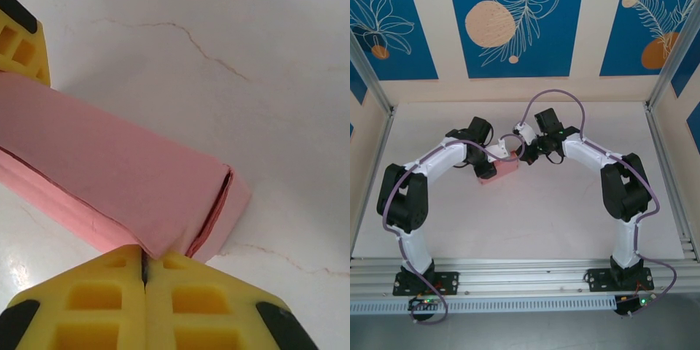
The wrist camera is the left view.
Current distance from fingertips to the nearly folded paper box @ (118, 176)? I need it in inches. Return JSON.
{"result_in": 1}

